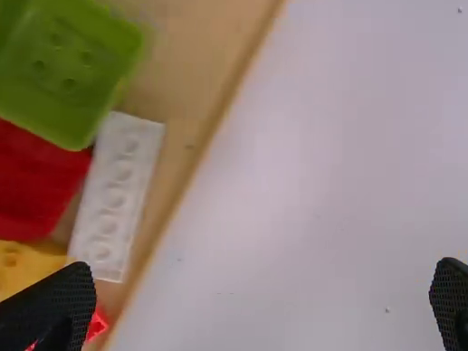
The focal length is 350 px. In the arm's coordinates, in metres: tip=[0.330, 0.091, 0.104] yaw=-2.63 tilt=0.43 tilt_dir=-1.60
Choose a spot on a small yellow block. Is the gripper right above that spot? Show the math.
Small yellow block: pixel (3, 268)
Spot straight below the gripper: (215, 186)
Error right in the picture ≈ -0.113 m
Error up in the picture ≈ -0.033 m
Picture right, in the arm's axes = (cos(yaw), sin(yaw)) = (cos(-2.63), sin(-2.63)) = (-0.872, -0.490)
Picture up, in the arm's axes = (-sin(yaw), cos(yaw)) = (0.490, -0.872)
Move = error right × picture right + error up × picture up = -0.113 × (-0.872, -0.490) + (-0.033) × (0.490, -0.872) = (0.082, 0.084) m
New position = tip + move = (0.330, 0.091) + (0.082, 0.084) = (0.412, 0.175) m
Distance to move = √(0.082² + 0.084²) = 0.117 m
Lined up (within 0.02 m)? 0.117 ≥ 0.02, so no
